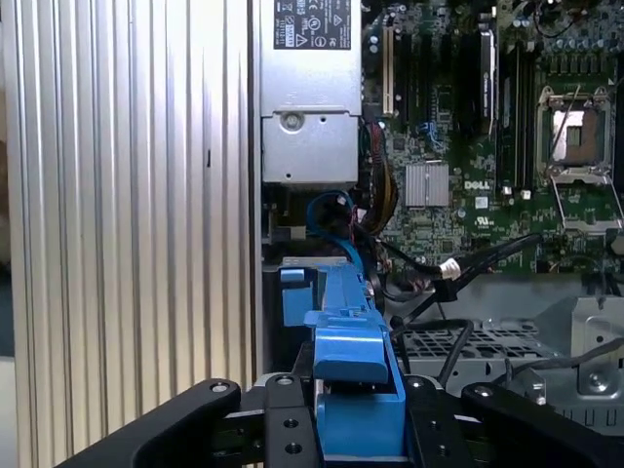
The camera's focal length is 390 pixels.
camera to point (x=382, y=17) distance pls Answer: Its depth is about 14.9 in.
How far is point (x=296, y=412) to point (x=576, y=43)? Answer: The distance is about 18.4 in.
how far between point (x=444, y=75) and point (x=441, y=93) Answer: ~0.7 in
